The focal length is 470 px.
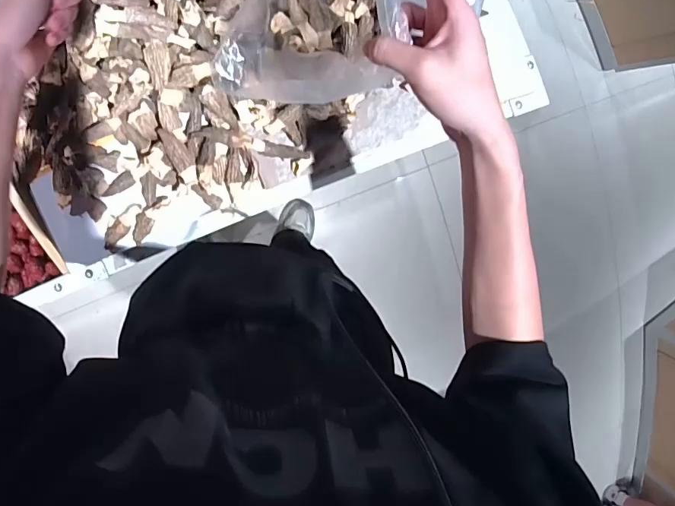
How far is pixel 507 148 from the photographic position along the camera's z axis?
292 millimetres

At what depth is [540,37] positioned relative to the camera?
158.1 cm

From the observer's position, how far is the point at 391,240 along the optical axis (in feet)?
5.295

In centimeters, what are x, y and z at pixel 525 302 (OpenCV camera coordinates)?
(15.0, 3.6, 34.5)

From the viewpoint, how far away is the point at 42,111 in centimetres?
42.2

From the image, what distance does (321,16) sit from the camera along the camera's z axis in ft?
1.434

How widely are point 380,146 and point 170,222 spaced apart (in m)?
0.286

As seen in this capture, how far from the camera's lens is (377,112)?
1.936ft

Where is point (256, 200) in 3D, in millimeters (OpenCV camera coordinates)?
(-100, -66, 575)

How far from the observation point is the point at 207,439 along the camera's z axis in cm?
23.1

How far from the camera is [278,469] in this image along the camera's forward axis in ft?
0.794

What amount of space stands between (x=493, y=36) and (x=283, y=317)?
513 mm

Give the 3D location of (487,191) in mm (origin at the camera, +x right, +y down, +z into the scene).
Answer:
(107, -43, 315)

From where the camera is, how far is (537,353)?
0.357 meters
